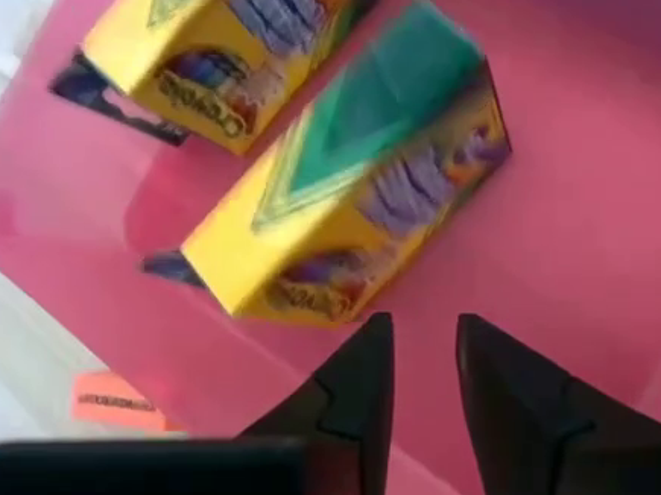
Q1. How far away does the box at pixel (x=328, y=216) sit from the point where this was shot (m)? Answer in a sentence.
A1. In this image, the depth of the box at pixel (x=328, y=216) is roughly 0.137 meters.

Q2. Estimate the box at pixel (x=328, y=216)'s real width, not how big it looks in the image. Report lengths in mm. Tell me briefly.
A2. Measured across, the box at pixel (x=328, y=216) comes to 96 millimeters.

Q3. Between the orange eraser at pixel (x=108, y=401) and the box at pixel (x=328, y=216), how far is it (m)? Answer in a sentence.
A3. The direct distance between the box at pixel (x=328, y=216) and the orange eraser at pixel (x=108, y=401) works out to 0.162 meters.

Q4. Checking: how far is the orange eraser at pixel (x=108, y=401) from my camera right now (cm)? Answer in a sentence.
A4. The distance between the lens and the orange eraser at pixel (x=108, y=401) is 22.5 centimeters.

